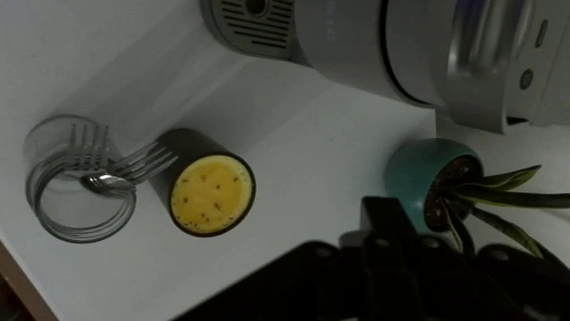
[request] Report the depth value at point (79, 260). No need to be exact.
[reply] 476 millimetres or so.
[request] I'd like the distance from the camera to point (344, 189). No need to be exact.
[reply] Estimated at 639 millimetres.
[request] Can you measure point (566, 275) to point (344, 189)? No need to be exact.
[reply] They're about 533 millimetres apart.
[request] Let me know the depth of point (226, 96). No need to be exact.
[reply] It's about 497 millimetres away.
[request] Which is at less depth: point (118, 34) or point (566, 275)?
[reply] Point (566, 275) is the nearer one.
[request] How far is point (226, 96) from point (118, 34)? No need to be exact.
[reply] About 128 millimetres.
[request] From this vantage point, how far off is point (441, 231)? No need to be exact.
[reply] Maybe 588 millimetres.
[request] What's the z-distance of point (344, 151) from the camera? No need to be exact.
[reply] Its depth is about 613 millimetres.
